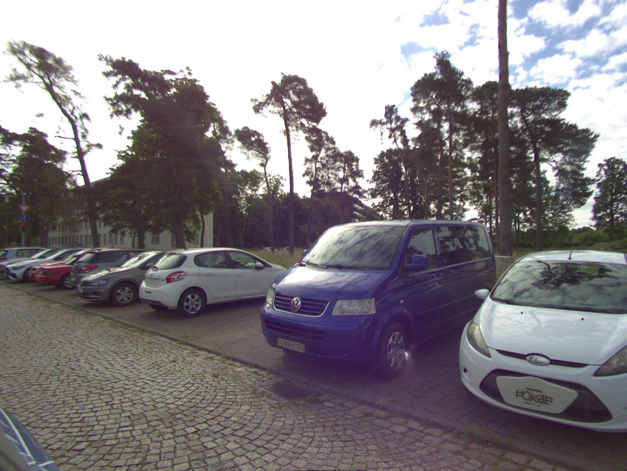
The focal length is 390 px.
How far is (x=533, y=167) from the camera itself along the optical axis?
40.8 m

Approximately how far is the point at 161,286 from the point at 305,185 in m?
64.2

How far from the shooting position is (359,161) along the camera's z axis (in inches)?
2617

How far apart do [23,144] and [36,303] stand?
53.6 meters

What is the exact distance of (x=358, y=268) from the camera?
488cm

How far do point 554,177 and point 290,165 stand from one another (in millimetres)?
31189

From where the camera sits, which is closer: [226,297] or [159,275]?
[159,275]

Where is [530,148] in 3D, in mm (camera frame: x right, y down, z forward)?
(23698, -9169, 41906)

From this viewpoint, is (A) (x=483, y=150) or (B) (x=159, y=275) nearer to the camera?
(B) (x=159, y=275)

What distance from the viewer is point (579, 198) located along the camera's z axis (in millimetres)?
39527

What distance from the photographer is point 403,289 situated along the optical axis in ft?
15.4

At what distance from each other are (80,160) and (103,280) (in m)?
33.0

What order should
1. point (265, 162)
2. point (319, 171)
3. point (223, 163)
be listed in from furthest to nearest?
point (319, 171), point (265, 162), point (223, 163)

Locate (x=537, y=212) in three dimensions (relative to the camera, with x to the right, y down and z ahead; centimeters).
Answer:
(2476, -250, 4240)

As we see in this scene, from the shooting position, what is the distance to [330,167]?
66.0m

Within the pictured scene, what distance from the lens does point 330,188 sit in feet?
222

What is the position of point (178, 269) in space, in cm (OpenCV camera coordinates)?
(-291, 72, 855)

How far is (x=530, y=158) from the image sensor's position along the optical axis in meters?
41.2

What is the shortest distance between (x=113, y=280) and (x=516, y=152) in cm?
4776

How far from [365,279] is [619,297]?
300 centimetres

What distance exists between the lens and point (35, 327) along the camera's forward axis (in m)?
7.77

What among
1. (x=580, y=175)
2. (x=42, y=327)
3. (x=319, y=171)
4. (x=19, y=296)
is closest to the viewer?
(x=42, y=327)

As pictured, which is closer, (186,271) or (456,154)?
(186,271)
